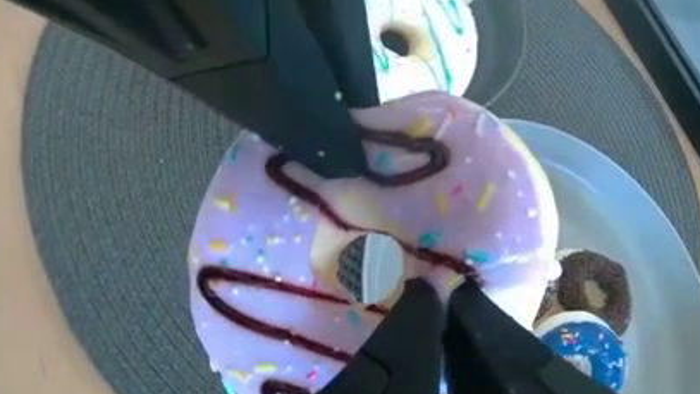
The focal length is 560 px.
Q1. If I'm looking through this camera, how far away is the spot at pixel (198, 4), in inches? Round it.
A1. roughly 3 in

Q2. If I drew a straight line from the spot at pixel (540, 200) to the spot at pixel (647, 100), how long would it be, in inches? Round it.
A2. roughly 13 in

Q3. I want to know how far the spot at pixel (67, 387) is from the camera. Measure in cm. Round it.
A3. roughly 20 cm

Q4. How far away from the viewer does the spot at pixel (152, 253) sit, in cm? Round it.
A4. roughly 23 cm

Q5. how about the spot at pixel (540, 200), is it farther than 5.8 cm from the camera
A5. yes

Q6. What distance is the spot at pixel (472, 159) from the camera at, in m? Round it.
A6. roughly 0.11 m

